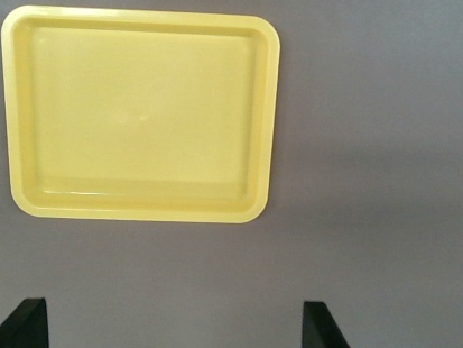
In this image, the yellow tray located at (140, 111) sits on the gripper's left.
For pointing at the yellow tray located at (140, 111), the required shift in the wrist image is up.
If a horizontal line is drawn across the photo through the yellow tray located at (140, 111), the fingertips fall below it.
